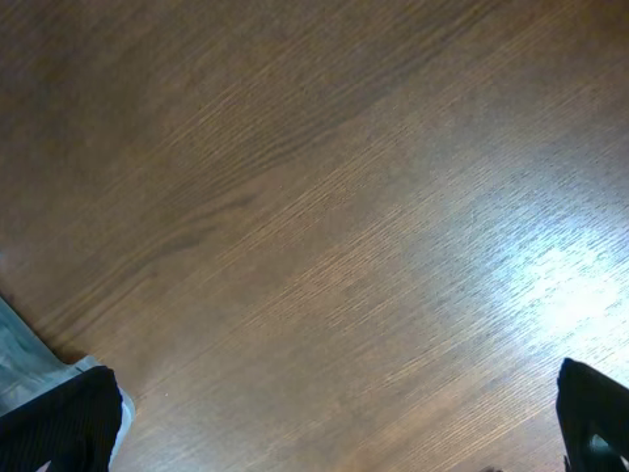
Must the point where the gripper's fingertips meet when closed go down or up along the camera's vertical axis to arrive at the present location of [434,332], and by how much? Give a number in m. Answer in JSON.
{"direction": "down", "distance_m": 0.043}

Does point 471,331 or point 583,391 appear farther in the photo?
point 471,331

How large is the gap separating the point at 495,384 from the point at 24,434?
356 millimetres

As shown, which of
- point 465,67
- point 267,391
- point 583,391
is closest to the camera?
point 583,391

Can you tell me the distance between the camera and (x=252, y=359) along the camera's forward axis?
1.149 ft

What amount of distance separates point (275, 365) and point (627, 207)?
0.980ft

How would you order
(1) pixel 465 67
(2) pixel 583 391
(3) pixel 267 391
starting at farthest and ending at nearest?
(3) pixel 267 391 > (1) pixel 465 67 > (2) pixel 583 391

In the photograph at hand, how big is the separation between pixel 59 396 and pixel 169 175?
0.849ft

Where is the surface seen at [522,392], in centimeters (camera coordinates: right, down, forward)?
(17.3, 13.1, 35.0)

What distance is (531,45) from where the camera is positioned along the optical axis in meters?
0.29

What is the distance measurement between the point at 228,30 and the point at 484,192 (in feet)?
0.71

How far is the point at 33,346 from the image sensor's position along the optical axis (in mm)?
345

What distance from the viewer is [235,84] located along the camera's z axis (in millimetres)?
303

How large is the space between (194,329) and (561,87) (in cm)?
33.1

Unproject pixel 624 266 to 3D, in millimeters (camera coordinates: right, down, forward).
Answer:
(241, 24, 324)

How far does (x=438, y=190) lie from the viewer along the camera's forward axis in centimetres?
31.6

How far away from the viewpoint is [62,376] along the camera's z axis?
34.2cm

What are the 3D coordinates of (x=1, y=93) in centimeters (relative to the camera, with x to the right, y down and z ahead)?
(-22.7, -10.3, 30.8)

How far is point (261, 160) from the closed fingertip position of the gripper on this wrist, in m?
0.24

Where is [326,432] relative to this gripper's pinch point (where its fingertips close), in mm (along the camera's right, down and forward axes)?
(9, 133, 268)

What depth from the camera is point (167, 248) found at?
331mm

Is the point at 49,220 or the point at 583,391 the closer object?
the point at 583,391

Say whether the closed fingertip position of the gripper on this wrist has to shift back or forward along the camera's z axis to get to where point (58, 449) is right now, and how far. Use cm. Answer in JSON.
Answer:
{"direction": "back", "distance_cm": 1.8}

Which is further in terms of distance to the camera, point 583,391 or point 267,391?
point 267,391

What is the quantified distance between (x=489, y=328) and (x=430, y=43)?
0.726 ft

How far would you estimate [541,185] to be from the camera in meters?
0.31

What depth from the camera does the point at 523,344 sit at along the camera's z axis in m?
0.34
